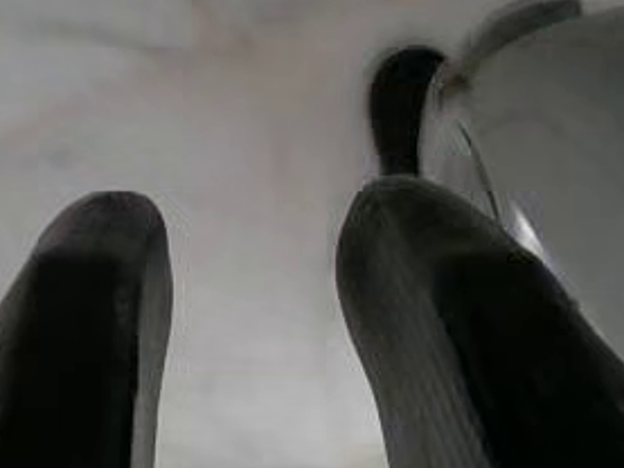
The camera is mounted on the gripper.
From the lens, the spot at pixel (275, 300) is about 26 inches away.
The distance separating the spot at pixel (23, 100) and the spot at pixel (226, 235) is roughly 7 inches.
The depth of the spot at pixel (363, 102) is 25 inches.
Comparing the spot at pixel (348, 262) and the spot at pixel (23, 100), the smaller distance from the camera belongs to the spot at pixel (348, 262).
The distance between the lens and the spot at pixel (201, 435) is 27 inches.
